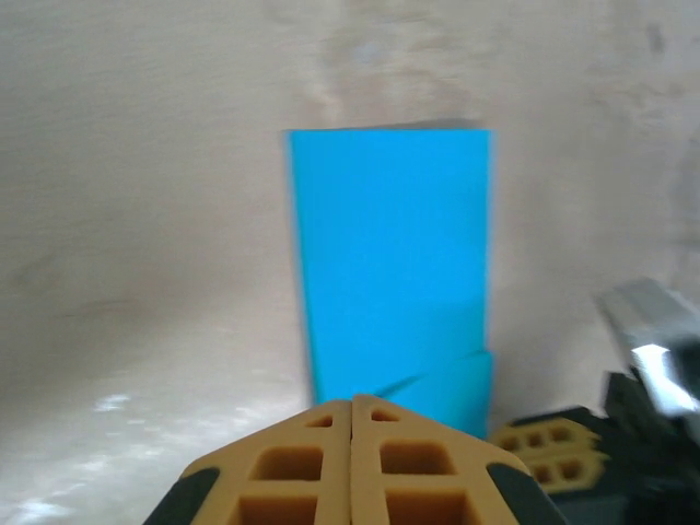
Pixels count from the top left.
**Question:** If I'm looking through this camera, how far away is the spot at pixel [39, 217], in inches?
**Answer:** around 3.6 inches

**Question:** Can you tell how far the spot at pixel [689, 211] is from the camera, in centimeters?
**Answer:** around 41.4 centimeters

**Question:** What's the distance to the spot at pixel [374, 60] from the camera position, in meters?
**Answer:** around 0.145 meters

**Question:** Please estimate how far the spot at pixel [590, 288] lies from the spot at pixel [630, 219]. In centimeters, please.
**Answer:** around 7.8 centimeters

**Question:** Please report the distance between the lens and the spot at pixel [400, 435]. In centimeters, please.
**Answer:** around 7.2 centimeters

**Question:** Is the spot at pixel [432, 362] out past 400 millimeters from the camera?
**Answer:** no

